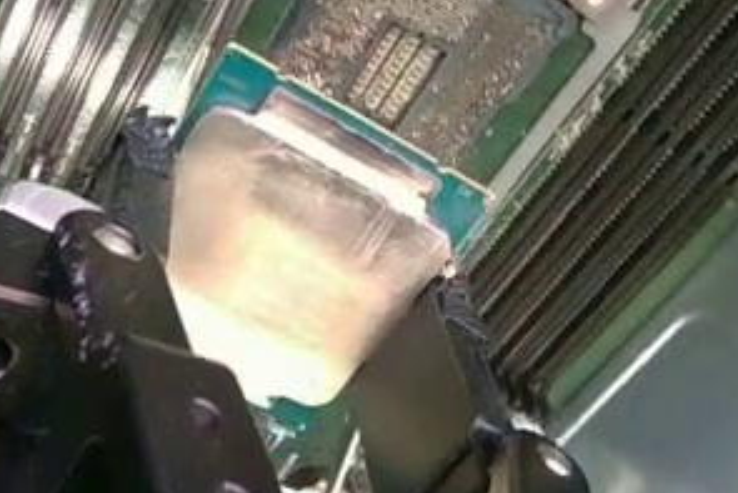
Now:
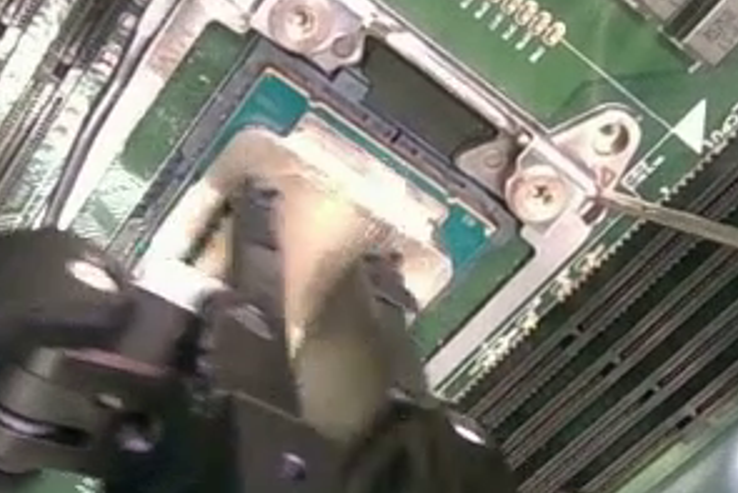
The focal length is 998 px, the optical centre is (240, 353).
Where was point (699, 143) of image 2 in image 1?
out of view
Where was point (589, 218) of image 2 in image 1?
[637, 7]
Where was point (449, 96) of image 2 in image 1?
out of view
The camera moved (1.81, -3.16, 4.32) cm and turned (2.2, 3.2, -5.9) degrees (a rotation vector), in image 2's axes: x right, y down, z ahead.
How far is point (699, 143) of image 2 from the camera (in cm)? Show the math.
Same point in image 1: out of view, so can't triangulate
Estimated depth ≈ 15.3 cm
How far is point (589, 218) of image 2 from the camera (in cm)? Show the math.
Same point in image 1: (637, 7)
Lens distortion: small
Corrected for the turn = (637, 7) rotated by (-2.2, -3.2, 5.9) degrees = (600, 94)
Parallax in y = 94 − 218 = -124 px
Pixels from centre = 94 − 353 = -259 px
Depth = (focal length × move down − pixels from centre × move ahead) ÷ parallax = (998 × (-3.16) − (-259) × 4.32) ÷ (-124) = (-3153.68 − (-1118.88)) ÷ (-124) = -2034.8 ÷ (-124) = 16.4 cm
